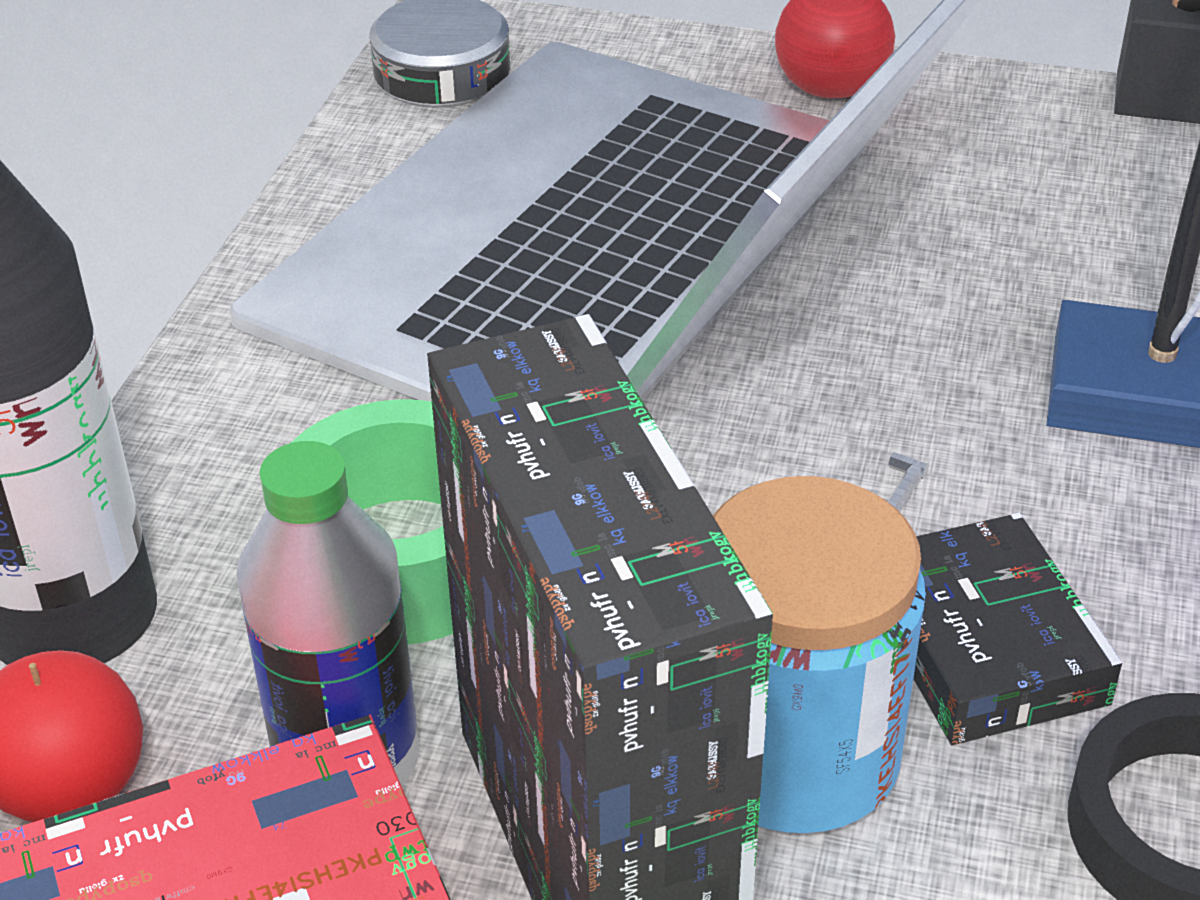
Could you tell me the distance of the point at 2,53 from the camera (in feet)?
9.033

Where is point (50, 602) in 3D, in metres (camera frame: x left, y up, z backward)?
(0.227, -0.063, -0.783)

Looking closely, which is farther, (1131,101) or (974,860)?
(1131,101)

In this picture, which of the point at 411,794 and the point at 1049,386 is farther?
the point at 1049,386

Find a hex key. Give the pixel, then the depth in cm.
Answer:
[908, 480], 88.7 cm

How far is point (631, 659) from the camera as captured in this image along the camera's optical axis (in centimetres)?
54.7

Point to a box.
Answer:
(596, 627)

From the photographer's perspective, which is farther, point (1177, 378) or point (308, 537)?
point (1177, 378)

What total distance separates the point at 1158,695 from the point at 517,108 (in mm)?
546

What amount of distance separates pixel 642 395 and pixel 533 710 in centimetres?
33.4

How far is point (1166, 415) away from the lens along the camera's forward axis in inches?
35.49

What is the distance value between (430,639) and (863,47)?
1.593 ft

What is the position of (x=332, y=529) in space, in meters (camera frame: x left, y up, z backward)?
(0.096, -0.028, -0.678)

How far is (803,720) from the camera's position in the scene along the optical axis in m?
0.693

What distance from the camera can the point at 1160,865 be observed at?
0.702m

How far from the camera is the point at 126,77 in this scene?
2.698m

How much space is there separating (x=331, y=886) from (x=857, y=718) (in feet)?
0.652

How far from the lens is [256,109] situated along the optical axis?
262.9 cm

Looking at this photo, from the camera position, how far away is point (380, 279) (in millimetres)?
1002
